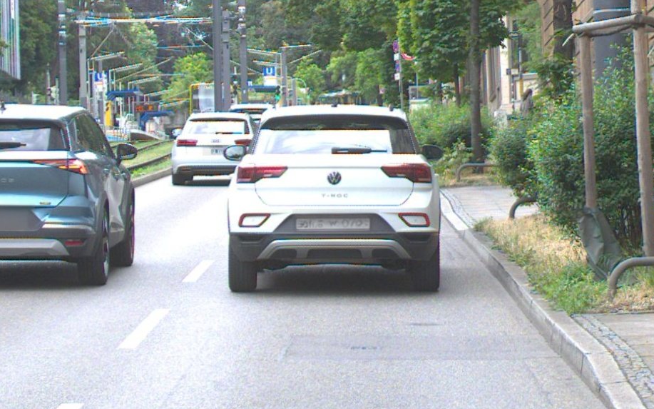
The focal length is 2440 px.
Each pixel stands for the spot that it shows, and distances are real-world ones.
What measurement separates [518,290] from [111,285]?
134 inches

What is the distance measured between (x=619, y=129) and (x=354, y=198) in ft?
7.23

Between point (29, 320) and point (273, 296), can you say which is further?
point (273, 296)

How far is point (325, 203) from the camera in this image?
19262 millimetres

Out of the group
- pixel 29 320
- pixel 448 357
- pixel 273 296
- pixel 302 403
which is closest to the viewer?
pixel 302 403

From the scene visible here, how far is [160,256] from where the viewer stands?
25312mm

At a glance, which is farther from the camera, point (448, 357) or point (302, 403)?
point (448, 357)

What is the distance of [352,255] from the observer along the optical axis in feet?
63.4

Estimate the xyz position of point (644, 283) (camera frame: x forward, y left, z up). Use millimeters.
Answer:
(17212, -2239, -555)

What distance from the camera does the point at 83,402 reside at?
12.9 meters

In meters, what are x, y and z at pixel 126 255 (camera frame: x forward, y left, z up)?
(23.15, 1.89, -0.47)

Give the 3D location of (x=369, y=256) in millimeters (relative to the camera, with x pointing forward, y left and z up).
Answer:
(19357, -336, -407)

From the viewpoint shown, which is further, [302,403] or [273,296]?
[273,296]

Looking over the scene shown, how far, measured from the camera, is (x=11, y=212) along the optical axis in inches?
785

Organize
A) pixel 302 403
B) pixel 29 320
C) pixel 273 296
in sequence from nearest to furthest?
1. pixel 302 403
2. pixel 29 320
3. pixel 273 296

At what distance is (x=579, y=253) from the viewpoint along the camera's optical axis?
2156 cm

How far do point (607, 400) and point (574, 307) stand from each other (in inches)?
151

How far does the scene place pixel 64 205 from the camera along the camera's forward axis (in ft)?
65.5

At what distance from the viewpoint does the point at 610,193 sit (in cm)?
1801

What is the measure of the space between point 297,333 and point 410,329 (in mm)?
904

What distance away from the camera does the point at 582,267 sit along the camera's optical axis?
63.6ft

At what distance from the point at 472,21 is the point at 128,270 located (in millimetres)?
26400

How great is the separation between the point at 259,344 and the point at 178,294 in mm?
4168
